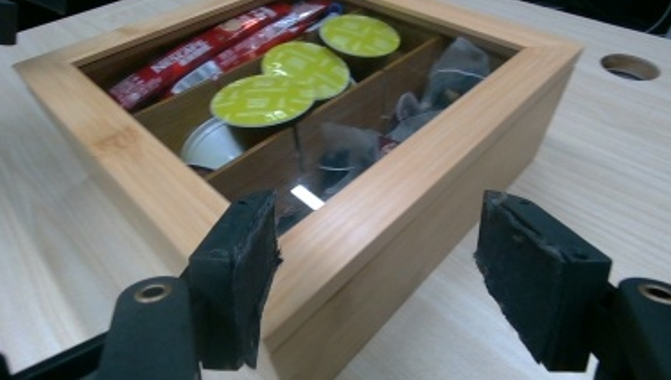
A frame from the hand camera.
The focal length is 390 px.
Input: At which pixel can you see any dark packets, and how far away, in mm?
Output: column 453, row 65, 229 mm
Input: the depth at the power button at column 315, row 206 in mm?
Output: can't see any power button
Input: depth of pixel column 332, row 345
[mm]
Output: ~154 mm
